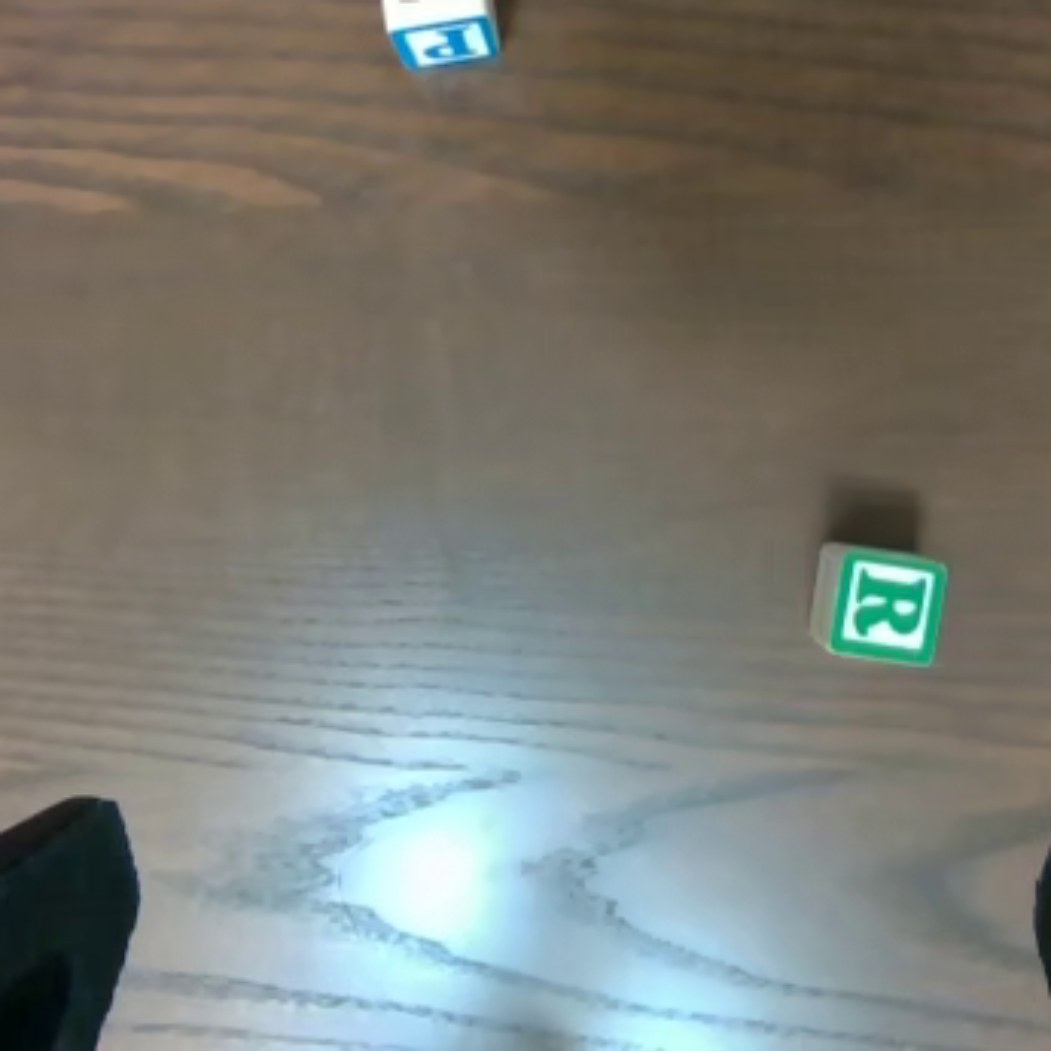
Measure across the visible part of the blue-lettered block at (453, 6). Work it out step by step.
Actual size: about 3.1 cm
Opposite edges: (385, 15), (494, 1)
Size in the image = sqrt((494 - 385)^2 + (15 - 1)^2) = 110 px
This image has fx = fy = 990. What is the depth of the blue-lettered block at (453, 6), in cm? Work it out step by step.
Distance = focal length * actual size / size in the image = 990 * 3.1 / 110 = 27.9 cm
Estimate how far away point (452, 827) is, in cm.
31.9
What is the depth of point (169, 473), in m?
0.319
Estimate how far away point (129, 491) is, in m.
0.320
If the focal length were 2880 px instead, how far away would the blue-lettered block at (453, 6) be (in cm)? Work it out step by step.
Distance = focal length * actual size / size in the image = 2880 * 3.1 / 110 = 81.2 cm
